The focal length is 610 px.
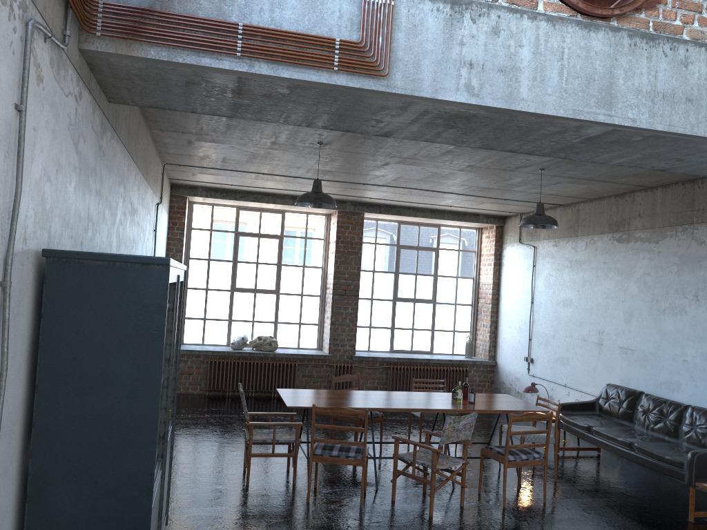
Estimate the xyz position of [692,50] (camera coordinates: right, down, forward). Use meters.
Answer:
(2.38, -1.51, 4.30)

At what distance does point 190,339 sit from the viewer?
12283 millimetres

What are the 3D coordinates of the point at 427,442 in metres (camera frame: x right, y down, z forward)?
(0.81, 1.96, 6.76)

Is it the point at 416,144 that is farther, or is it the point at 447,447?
the point at 416,144

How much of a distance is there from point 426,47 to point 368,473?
17.0 feet

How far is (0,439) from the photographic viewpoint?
2519mm

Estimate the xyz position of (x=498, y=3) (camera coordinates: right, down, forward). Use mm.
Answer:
(967, -1743, 4073)

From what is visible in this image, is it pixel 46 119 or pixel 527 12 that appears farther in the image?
pixel 527 12

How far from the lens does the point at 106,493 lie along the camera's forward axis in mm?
2860

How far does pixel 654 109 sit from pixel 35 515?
173 inches

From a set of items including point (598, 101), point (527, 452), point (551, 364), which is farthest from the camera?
point (551, 364)

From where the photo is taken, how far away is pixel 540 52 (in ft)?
13.2

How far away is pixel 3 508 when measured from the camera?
2632 millimetres

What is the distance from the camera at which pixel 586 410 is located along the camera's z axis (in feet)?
29.1

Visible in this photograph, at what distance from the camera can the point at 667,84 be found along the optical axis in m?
4.25

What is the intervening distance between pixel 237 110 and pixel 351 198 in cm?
741

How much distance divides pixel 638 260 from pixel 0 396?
8516mm

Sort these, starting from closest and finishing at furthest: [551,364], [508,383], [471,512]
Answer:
[471,512], [551,364], [508,383]

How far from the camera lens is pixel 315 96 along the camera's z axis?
13.0 feet

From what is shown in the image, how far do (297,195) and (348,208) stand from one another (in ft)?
3.48

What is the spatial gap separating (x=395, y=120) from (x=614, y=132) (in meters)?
1.56

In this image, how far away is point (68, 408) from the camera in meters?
2.83

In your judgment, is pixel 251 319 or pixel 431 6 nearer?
pixel 431 6
